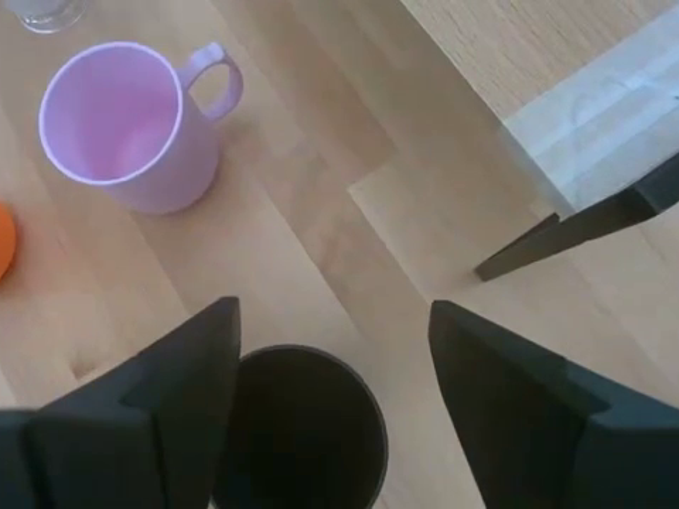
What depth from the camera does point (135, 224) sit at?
1.063 feet

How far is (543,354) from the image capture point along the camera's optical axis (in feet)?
0.270

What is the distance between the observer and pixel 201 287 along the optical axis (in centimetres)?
31.5

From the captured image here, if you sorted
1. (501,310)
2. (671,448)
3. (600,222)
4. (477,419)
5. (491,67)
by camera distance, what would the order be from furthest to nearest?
1. (501,310)
2. (491,67)
3. (600,222)
4. (477,419)
5. (671,448)

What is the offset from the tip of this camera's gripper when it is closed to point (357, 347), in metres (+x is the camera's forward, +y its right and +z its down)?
(0.196, 0.011, 0.042)

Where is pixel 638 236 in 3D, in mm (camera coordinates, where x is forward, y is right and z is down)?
(314, 192, -11)

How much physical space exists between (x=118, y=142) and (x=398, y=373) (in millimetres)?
250

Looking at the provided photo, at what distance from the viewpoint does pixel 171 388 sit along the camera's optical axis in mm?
62

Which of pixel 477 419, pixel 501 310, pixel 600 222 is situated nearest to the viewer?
pixel 477 419

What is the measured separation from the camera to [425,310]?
30.9 centimetres

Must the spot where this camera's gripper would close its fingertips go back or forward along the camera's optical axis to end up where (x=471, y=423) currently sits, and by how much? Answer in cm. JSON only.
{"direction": "back", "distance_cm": 2.0}

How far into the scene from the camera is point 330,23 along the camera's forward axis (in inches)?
13.62

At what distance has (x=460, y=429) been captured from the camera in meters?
0.095

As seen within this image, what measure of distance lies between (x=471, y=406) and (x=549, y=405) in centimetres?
2.3

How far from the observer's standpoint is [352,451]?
193 mm

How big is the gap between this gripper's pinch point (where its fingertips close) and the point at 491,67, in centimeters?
13.0

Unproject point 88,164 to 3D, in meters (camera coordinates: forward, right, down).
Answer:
(0.275, -0.159, -0.057)

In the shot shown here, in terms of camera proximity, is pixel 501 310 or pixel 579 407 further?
pixel 501 310

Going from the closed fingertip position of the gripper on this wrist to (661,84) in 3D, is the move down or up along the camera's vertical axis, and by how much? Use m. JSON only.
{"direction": "up", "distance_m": 0.083}

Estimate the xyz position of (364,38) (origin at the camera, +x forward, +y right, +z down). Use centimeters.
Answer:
(34.3, 1.8, -16.0)

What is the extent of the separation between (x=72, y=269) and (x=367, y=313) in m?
0.216

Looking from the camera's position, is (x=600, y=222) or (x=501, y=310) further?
(x=501, y=310)

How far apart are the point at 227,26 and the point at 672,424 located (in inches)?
14.68

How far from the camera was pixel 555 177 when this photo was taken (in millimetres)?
176

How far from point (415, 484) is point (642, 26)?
0.861 ft

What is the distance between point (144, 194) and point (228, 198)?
0.228 ft
